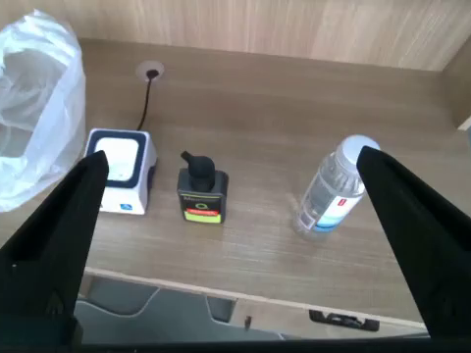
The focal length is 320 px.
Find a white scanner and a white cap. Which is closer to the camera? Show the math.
White scanner: pixel (127, 146), depth: about 46.9 cm
White cap: pixel (347, 153), depth: about 30.8 cm
Comparison: 30.8 < 46.9
Answer: white cap
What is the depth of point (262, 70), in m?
0.610
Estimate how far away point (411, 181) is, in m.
0.095
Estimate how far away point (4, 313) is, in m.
0.064
